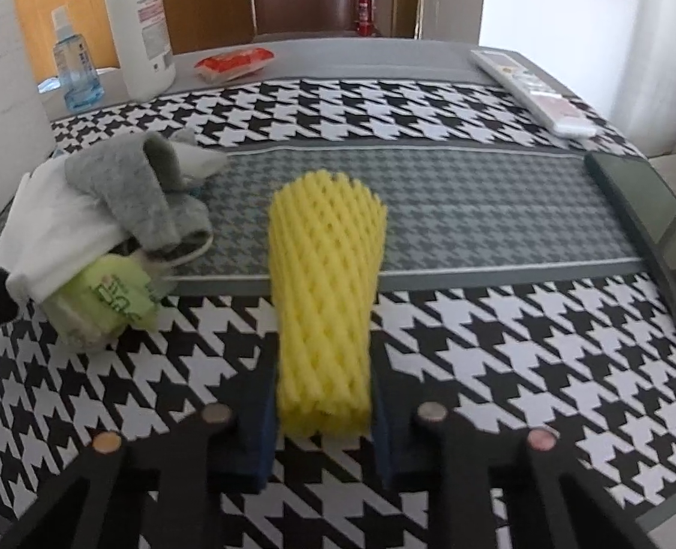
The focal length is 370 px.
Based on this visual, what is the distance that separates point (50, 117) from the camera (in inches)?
12.35

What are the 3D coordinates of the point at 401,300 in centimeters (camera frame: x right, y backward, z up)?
(2.6, -15.1, -1.1)

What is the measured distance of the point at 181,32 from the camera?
1.45 metres

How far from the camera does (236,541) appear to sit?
90 millimetres

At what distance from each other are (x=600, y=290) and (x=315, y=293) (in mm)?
143

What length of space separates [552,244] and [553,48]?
136.9 cm

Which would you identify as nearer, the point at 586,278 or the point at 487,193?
the point at 586,278

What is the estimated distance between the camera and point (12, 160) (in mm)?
200

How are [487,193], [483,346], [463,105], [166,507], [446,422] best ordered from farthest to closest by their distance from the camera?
[463,105] → [487,193] → [483,346] → [446,422] → [166,507]

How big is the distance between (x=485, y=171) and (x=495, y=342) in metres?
0.12

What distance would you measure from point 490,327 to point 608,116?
1735mm

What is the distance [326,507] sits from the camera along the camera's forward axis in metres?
0.10

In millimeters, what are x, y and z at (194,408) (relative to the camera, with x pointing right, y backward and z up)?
(-51, -120, -49)

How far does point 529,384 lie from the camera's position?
0.406 ft

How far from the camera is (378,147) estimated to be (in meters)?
0.23

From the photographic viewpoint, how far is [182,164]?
166mm

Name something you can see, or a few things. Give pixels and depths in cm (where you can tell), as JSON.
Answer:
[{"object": "yellow foam net sleeve", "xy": [325, 297]}, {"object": "pale green packet", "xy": [112, 303], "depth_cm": 11.1}, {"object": "black-and-white houndstooth tablecloth", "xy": [532, 351], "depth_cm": 13.3}, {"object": "grey fuzzy sock", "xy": [142, 195], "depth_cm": 12.0}]
